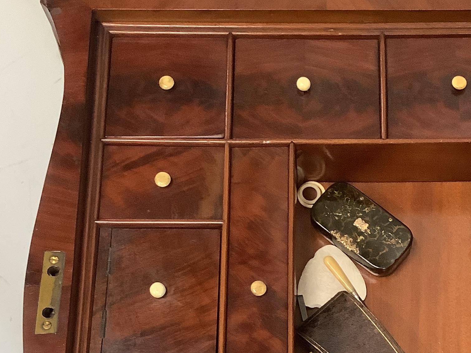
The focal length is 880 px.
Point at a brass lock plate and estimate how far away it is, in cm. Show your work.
Position in the image: (50, 291)
Opposite edges: (45, 335), (55, 249)
Apparent span = √((55 − 45)² + (335 − 249)²) = 87 px
Physical span ≈ 5.9 cm
Distance = focal length × physical span / apparent span = 880 × 5.9 / 87 = 59.7 cm
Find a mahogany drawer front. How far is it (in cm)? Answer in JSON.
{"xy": [258, 310], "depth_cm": 62.4}
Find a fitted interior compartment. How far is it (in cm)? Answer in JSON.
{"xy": [451, 288], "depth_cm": 70.8}
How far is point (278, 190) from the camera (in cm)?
64.9
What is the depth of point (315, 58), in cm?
67.5
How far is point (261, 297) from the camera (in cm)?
62.7
